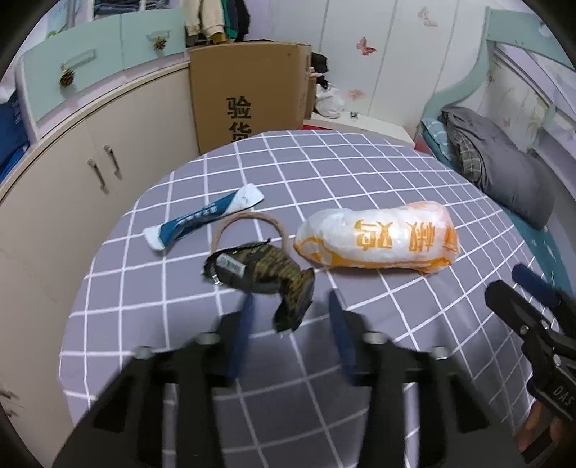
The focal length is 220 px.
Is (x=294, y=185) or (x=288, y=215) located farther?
(x=294, y=185)

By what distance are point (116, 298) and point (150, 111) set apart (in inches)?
29.09

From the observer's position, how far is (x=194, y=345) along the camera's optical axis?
0.07m

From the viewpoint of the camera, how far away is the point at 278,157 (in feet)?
0.80

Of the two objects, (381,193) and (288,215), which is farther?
(381,193)

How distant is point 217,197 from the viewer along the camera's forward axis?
195 mm

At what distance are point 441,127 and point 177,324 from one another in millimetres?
1597

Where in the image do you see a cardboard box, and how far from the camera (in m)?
(248,90), 0.691 m

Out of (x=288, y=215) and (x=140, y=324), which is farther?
(x=288, y=215)

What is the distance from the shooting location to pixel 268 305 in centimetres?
13.6

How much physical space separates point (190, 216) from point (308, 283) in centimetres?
9.9

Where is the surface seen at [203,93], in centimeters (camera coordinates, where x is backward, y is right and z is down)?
(-70.8, -34.8, -59.7)

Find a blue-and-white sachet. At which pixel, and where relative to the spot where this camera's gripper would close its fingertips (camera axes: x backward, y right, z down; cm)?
(205,218), offset (-3.6, -6.6, -5.2)

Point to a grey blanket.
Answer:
(504, 162)

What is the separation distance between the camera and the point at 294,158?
24.3 cm

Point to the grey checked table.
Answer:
(360, 173)

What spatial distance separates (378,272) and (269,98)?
80.1 centimetres

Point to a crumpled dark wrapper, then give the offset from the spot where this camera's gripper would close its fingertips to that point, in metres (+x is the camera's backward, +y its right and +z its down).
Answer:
(259, 270), offset (0.005, -0.017, -0.017)

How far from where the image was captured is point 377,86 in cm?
110.6

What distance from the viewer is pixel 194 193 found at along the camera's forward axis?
0.645ft

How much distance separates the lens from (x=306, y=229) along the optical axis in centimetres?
15.4

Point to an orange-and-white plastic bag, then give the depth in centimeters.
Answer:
(378, 238), 12.6 centimeters

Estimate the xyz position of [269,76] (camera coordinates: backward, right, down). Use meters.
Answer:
(-0.641, -0.073, -0.591)
